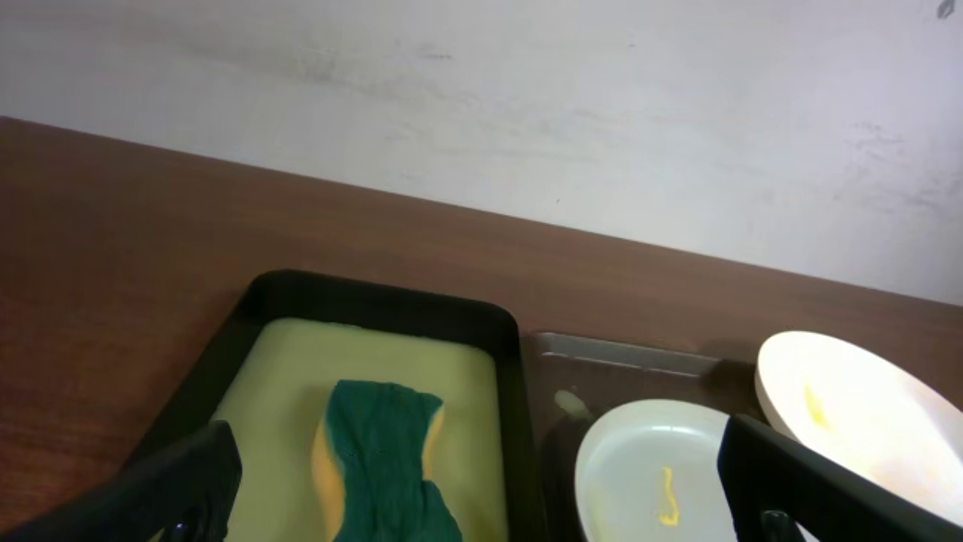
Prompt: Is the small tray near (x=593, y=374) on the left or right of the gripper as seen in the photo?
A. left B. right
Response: B.

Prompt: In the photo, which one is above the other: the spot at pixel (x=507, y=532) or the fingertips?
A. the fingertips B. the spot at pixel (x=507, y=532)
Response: A.

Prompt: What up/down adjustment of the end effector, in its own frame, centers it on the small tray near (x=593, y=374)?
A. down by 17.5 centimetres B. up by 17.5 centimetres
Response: A.

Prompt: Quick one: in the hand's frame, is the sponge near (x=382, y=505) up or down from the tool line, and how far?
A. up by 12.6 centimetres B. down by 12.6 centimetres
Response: B.

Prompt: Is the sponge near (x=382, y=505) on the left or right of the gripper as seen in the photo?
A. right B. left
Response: B.

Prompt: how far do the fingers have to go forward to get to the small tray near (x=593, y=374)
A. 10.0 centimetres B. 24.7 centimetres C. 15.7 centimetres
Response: B.

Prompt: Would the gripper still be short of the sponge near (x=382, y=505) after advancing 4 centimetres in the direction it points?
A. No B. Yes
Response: B.

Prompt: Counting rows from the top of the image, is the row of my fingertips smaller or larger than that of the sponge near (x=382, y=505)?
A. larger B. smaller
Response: B.

